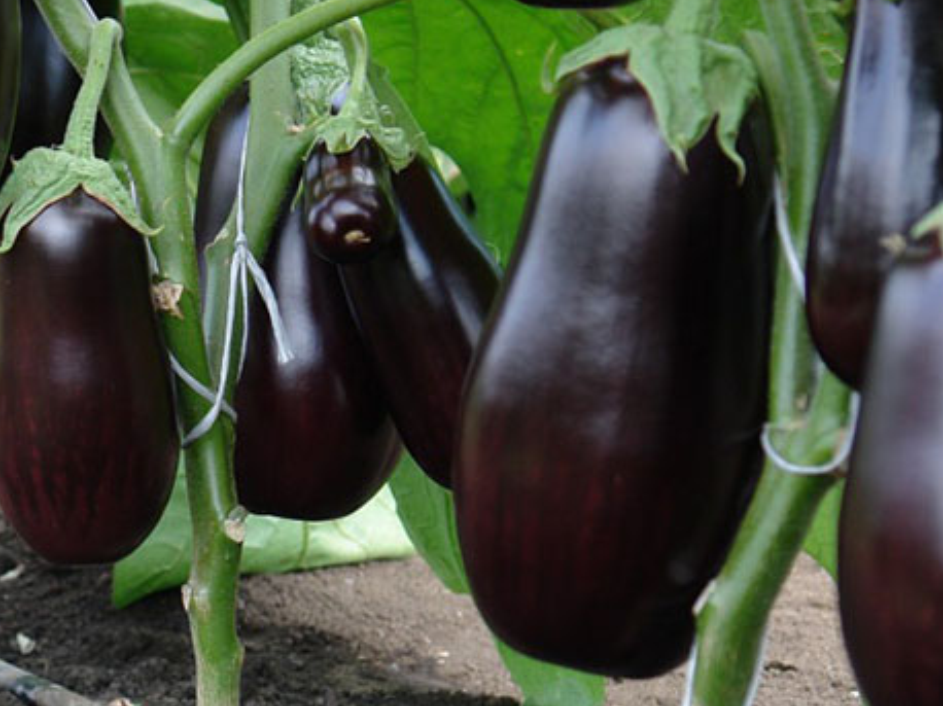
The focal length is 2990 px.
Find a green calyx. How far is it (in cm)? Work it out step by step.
Position in the image: (680, 81)
Edges: (594, 38), (744, 116)
Size in the image = sqrt((744 - 594)**2 + (116 - 38)**2) = 169 px
Real size ~ 4.8 cm
Depth = focal length * real size / size in the image = 2990 * 4.8 / 169 = 84.9 cm
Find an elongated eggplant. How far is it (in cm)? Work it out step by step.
Position in the image: (618, 385)
Edges: (577, 665), (639, 85)
Size in the image = sqrt((639 - 577)**2 + (665 - 85)**2) = 583 px
Real size ~ 16.4 cm
Depth = focal length * real size / size in the image = 2990 * 16.4 / 583 = 84.1 cm
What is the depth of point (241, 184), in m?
1.094
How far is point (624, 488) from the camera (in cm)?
83.1
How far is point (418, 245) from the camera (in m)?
1.043
